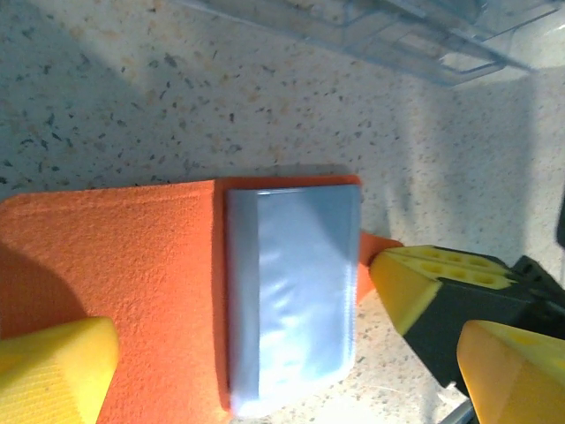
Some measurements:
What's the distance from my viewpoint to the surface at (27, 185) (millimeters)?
Around 100mm.

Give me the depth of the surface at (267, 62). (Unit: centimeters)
Maybe 14.0cm.

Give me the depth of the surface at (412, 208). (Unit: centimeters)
That's 21.3cm.

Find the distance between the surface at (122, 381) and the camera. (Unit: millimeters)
About 120mm.

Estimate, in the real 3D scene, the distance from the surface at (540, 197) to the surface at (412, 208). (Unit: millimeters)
I'd say 213mm.

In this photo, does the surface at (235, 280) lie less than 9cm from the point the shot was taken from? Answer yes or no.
no

